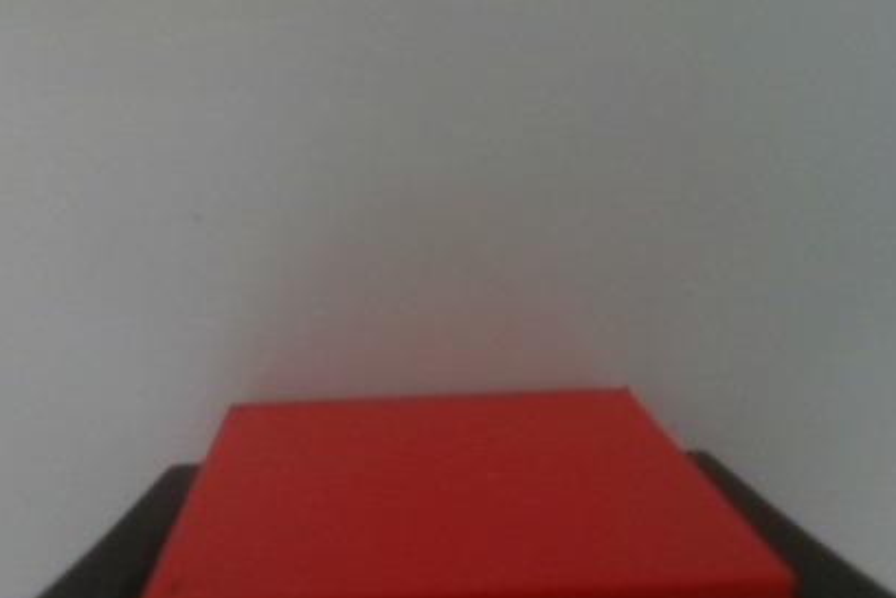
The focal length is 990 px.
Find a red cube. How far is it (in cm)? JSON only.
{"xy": [457, 539], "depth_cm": 9.6}
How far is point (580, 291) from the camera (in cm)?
13.8
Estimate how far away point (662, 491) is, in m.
0.107
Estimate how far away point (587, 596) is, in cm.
8.7
